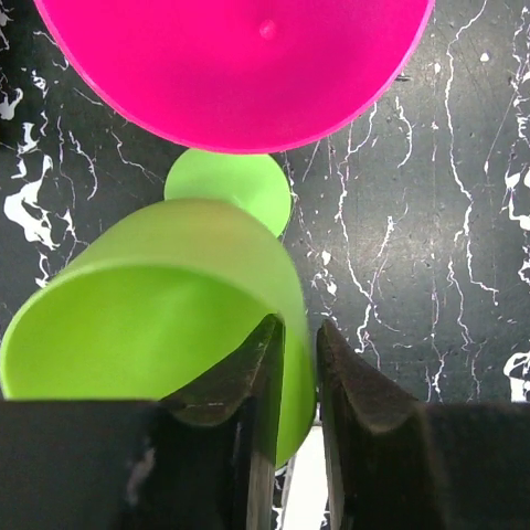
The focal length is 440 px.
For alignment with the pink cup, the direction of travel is left.
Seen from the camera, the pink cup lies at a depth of 11.7 centimeters.
